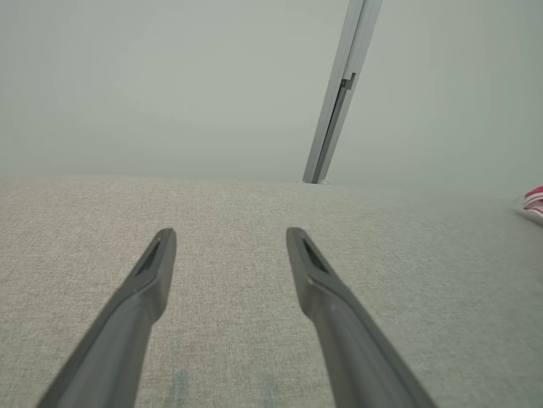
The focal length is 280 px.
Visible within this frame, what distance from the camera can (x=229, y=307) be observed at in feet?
0.636

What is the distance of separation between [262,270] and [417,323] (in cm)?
11.7

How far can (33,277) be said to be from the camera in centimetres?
18.3

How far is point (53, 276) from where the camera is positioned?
187 millimetres

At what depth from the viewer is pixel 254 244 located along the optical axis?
0.259 metres

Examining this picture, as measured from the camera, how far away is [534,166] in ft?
2.922

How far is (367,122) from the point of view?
701mm

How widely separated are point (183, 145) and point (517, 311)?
1.894 feet

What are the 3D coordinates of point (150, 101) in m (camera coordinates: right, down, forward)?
(-0.245, -0.207, 0.537)

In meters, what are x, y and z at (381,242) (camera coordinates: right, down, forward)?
(0.109, 0.039, 0.297)

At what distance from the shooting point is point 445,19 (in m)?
0.607

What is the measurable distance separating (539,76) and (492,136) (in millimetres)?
169

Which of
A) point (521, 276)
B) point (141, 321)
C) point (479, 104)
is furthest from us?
point (479, 104)

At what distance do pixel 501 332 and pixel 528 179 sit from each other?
0.938m

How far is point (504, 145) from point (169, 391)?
3.300 feet

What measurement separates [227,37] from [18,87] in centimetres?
40.7

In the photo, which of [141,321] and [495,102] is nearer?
[141,321]

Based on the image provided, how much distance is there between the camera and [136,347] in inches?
2.54

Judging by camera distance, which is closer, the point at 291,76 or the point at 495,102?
the point at 291,76

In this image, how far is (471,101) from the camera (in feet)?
2.386

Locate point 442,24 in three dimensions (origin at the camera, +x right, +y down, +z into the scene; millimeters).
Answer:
(359, -379, 610)

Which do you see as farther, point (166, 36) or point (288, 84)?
point (288, 84)

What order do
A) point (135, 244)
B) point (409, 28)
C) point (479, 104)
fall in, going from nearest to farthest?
1. point (135, 244)
2. point (409, 28)
3. point (479, 104)
